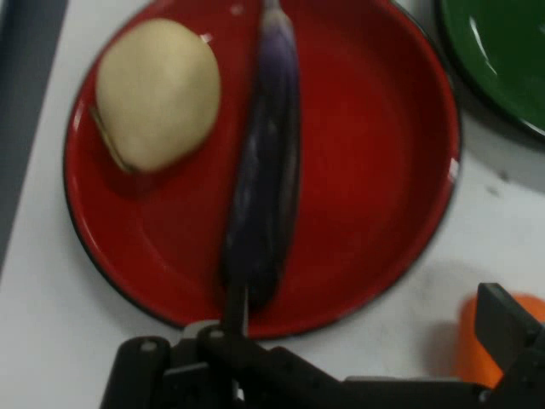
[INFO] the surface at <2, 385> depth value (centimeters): 32.9
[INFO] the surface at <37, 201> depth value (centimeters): 36.1
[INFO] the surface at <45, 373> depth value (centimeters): 32.8
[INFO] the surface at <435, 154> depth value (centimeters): 31.0
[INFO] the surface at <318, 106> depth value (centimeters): 34.7
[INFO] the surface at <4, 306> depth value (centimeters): 34.4
